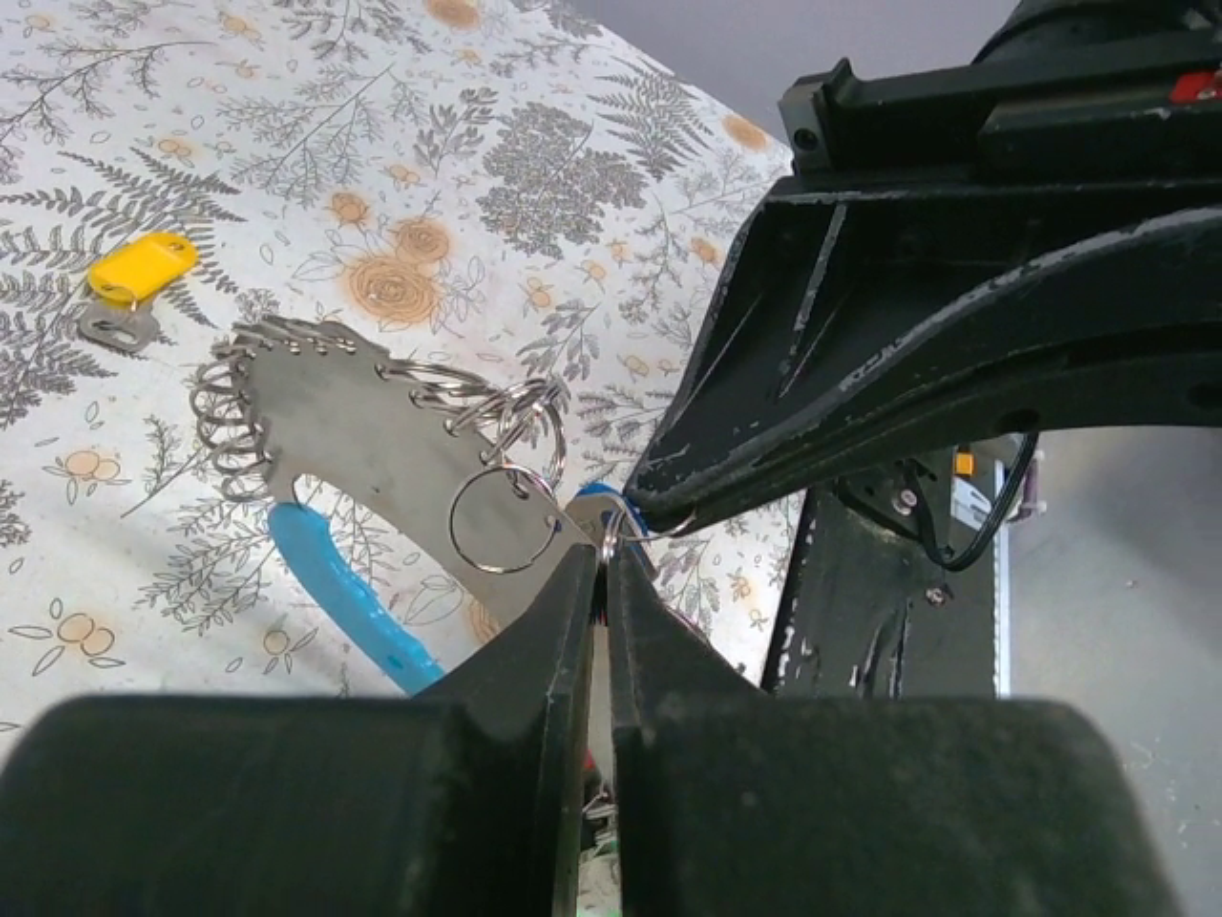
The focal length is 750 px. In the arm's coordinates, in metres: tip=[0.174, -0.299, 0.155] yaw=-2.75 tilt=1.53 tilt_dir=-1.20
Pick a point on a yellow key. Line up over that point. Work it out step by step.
Yellow key: at (134, 272)
Spot straight below the gripper: (438, 751)
Offset right in the image ≈ -0.151 m
Offset up in the image ≈ 0.166 m
Image right, in the arm's axes = (cos(yaw), sin(yaw)) = (cos(-2.75), sin(-2.75)) = (-0.924, -0.382)
Image up, in the arm's axes = (-sin(yaw), cos(yaw)) = (0.382, -0.924)
Move = offset right × image right + offset up × image up = -0.151 × (-0.924, -0.382) + 0.166 × (0.382, -0.924) = (0.203, -0.096) m
New position = tip + move = (0.174, -0.299) + (0.203, -0.096) = (0.377, -0.395) m
Distance to move = √(0.203² + (-0.096)²) = 0.225 m
Already lined up (within 0.02 m)? 0.225 ≥ 0.02, so no
